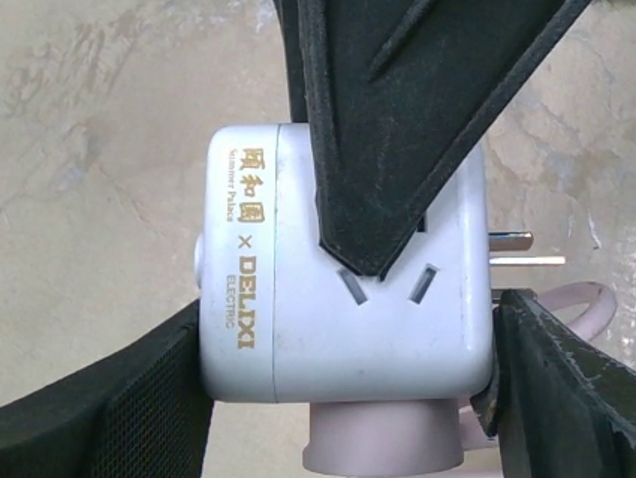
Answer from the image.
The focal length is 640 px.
Q: I'd like the distance from the camera to the surface at 6,429. Use centimetres.
A: 8.0 centimeters.
Q: I'd like the distance from the camera to the surface at 419,183. Use centimetres.
A: 11.5 centimeters.
Q: I'd like the distance from the camera to the surface at 141,291. Use centimetres.
A: 36.3 centimeters.
Q: I'd like the distance from the camera to the surface at 286,182. Use centimetres.
A: 12.8 centimeters.
Q: I'd like the distance from the camera to the surface at 328,123. Use centimetres.
A: 11.5 centimeters.
Q: I'd like the distance from the camera to the surface at 497,430. Use centimetres.
A: 13.6 centimeters.
Q: Depth to the surface at 555,379, please. Use centimetres.
A: 9.7 centimeters.
Q: How far from the surface at 419,183 is the surface at 497,430 (centimetres)?
A: 5.9 centimeters.
